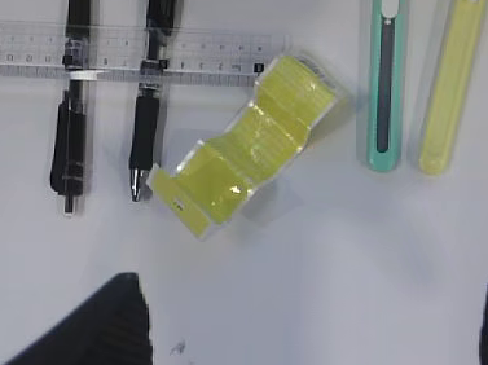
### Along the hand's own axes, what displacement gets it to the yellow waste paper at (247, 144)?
2.9 cm left, then 5.9 cm down, then 20.7 cm forward

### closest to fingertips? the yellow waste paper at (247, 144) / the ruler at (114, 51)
The yellow waste paper

